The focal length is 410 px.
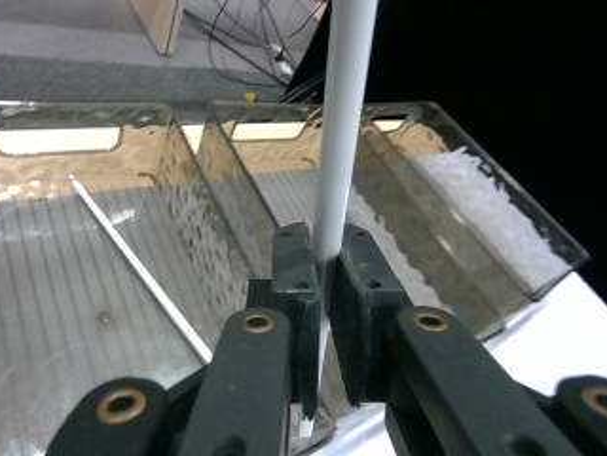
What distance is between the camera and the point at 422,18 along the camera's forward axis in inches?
43.24

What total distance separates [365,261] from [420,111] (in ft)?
1.638

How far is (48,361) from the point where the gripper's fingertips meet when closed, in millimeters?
214

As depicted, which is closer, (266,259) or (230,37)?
(266,259)

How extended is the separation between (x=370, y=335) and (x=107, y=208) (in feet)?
0.989

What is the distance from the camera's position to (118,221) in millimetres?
321

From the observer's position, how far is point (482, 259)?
1.258ft

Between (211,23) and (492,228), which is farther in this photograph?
(211,23)

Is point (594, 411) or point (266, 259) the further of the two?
point (266, 259)

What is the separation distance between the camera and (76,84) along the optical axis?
4.411 feet

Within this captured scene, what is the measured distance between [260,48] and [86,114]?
6.107 ft

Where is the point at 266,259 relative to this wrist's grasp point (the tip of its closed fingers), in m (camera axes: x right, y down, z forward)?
(-0.032, 0.015, 0.189)

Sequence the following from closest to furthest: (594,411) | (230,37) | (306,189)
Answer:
(594,411) → (306,189) → (230,37)

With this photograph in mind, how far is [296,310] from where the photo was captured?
3.15 inches

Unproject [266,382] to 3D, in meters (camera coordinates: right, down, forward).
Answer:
(-0.005, 0.022, 0.057)

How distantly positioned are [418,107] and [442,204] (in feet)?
0.620

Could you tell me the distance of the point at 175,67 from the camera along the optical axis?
163.1 centimetres

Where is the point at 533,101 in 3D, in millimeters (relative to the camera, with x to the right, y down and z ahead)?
(505, -277, 923)

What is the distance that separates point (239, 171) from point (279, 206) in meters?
0.102

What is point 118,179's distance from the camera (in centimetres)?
34.4

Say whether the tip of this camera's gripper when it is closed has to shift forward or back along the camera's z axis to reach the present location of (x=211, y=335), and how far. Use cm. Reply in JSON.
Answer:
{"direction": "forward", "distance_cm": 18.1}

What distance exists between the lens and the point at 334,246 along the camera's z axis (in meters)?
0.094

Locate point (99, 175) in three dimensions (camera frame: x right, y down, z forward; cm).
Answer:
(-16.9, -4.3, 33.2)

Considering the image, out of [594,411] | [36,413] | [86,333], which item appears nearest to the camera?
[594,411]

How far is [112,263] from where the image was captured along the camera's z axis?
0.296m

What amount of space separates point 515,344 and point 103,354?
39.1 cm

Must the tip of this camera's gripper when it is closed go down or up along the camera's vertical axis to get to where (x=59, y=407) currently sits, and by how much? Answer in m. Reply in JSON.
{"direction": "down", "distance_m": 0.095}
